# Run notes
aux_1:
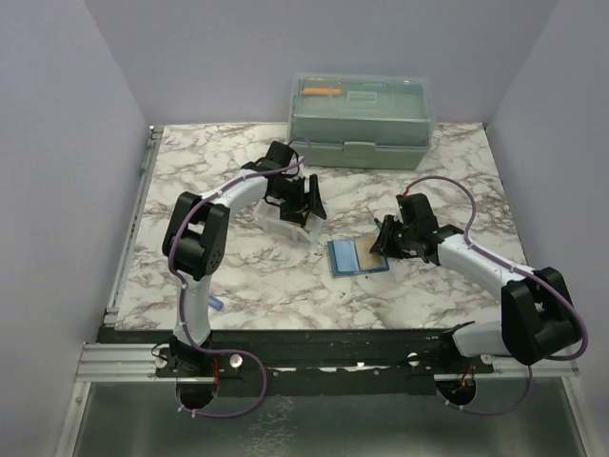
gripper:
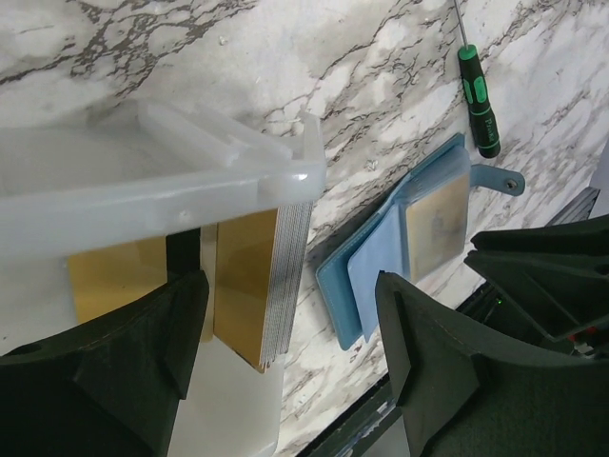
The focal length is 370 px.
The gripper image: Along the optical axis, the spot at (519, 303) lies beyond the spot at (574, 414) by 0.217 meters.
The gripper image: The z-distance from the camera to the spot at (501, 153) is 0.340 meters.
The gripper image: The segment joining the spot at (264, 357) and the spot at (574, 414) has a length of 0.122 meters.
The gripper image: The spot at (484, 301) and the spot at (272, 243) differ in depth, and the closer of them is the spot at (272, 243).
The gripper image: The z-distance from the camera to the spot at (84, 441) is 0.071 meters.
